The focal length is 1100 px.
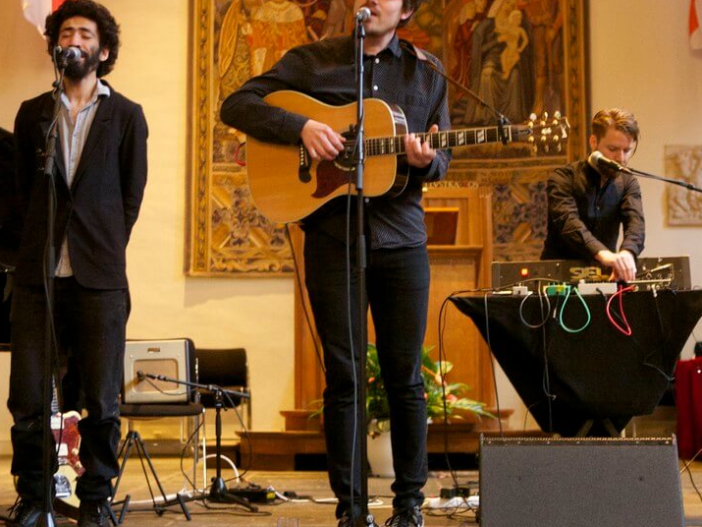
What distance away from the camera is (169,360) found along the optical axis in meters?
6.03

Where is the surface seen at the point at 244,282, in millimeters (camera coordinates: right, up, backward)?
(-905, -163, -9462)

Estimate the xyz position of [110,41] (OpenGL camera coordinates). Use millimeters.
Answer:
(-919, 847, -4237)

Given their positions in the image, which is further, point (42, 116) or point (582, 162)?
point (582, 162)

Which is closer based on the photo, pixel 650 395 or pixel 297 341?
pixel 650 395

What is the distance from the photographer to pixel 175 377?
19.7 feet

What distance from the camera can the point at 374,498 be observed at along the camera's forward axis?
578 centimetres

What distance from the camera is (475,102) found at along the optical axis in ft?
30.0

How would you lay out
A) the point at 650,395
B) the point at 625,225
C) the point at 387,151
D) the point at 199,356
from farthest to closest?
the point at 199,356 > the point at 625,225 > the point at 650,395 > the point at 387,151

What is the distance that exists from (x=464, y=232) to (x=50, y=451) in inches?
227

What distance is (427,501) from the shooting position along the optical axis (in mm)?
5583

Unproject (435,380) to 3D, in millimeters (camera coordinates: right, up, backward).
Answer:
(590, -818, -7685)

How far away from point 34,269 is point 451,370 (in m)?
4.84

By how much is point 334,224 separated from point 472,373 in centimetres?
495

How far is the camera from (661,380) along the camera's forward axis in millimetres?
4428

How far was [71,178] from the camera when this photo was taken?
3956mm

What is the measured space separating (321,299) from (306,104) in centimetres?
69

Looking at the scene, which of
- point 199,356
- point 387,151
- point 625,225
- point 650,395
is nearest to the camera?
point 387,151

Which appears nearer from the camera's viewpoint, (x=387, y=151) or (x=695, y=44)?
(x=387, y=151)

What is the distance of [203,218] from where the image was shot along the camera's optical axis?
949cm

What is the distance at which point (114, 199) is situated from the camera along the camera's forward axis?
13.2 feet

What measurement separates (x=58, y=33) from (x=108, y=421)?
146 cm

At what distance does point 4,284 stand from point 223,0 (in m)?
4.80
